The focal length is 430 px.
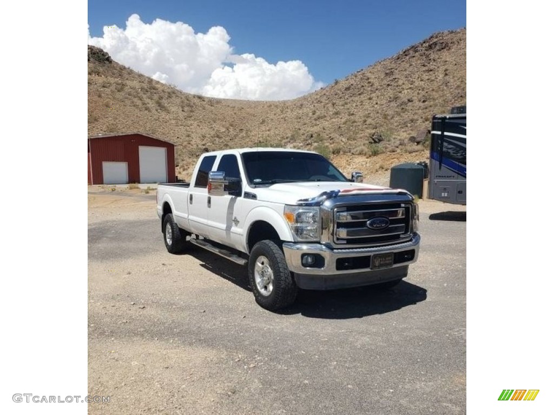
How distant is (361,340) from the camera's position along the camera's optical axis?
14.1 feet

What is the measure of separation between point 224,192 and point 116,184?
29495mm

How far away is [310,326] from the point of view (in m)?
4.69

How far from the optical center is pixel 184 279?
6.65 metres

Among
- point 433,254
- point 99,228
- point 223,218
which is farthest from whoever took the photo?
point 99,228

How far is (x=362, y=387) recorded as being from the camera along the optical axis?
3.42 m

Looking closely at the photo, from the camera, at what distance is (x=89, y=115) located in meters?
48.8

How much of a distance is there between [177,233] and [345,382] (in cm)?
541

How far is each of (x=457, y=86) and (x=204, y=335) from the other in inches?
1727

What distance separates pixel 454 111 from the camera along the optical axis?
13.6 m

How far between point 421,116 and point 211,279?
35450 mm

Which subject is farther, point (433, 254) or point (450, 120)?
point (450, 120)

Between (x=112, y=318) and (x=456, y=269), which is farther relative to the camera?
(x=456, y=269)

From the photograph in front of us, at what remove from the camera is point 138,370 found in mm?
3695

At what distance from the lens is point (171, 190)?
27.4 feet

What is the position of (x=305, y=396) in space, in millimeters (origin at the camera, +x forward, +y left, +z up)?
(3287, -220, -1466)

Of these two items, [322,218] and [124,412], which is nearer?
[124,412]

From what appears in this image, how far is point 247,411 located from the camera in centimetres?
309

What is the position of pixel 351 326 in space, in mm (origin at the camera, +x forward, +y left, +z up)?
(4703, -823, -1314)

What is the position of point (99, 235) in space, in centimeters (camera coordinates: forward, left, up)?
(1070, 446, -70)

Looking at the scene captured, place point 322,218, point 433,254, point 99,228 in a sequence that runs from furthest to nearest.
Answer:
point 99,228, point 433,254, point 322,218

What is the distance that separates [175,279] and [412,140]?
26.3m

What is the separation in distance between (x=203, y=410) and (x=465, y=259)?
20.8 feet
